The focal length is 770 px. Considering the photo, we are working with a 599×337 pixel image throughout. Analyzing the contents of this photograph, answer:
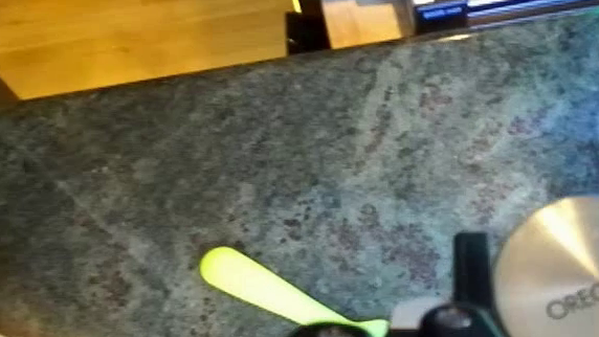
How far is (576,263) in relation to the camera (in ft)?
0.465

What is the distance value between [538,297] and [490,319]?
0.071ft

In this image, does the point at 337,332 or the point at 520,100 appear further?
the point at 520,100

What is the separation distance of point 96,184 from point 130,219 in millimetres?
31

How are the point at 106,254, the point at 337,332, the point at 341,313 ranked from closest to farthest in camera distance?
1. the point at 337,332
2. the point at 341,313
3. the point at 106,254

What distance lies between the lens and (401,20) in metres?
0.549

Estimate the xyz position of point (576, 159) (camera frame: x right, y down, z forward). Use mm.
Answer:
(165, -6, 440)

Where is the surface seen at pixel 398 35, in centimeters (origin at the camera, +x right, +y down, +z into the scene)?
(7.1, -9.6, 55.1)

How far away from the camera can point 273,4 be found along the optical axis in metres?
1.670

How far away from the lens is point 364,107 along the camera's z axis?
476mm

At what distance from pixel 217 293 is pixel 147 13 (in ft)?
4.437

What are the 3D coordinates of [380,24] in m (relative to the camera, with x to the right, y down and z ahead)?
(0.059, -0.104, 0.558)

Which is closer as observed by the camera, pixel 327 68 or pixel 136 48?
pixel 327 68

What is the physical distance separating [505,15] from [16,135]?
1.041 feet

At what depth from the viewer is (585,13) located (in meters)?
0.485

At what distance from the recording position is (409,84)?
47.9 cm

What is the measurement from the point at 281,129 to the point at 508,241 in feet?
1.100

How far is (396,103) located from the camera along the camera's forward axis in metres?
0.474

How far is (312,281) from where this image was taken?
0.431 meters

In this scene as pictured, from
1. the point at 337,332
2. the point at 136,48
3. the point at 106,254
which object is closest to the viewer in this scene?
the point at 337,332

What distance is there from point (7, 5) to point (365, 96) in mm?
1458

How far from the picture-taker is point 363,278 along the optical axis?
1.402ft
